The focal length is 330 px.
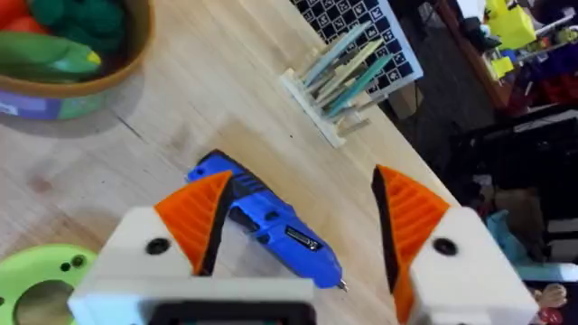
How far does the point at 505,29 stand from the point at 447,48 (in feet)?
6.101

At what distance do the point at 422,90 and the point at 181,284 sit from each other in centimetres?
257.1

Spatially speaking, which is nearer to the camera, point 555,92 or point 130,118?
point 130,118

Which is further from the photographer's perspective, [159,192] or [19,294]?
[159,192]

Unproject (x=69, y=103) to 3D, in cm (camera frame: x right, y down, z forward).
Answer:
(-15.4, -3.8, 22.8)

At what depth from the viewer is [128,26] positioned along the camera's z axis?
27.0cm

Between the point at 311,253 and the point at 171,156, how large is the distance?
173 millimetres

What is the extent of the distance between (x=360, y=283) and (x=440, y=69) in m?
2.665

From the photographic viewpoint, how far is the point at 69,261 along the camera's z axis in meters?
0.244

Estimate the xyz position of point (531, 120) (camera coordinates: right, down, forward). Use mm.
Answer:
(1571, -246, 2174)

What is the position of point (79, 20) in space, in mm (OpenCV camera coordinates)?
(-160, -103, 247)

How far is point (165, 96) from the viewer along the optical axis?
34.2 cm

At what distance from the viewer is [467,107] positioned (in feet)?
9.194

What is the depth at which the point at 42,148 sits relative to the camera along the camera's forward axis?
0.269 m

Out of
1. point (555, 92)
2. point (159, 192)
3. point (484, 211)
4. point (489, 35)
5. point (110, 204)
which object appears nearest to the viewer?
point (110, 204)

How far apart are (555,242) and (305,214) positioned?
2.744 meters

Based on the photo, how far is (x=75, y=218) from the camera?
270mm

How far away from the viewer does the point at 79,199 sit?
0.902ft

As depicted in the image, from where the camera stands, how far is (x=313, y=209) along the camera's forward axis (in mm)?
417

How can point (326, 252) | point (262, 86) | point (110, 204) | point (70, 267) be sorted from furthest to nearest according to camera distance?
point (262, 86), point (326, 252), point (110, 204), point (70, 267)

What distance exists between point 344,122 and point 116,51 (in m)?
0.305

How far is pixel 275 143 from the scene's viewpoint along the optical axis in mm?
409

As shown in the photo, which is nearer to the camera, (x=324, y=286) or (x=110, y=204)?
(x=110, y=204)
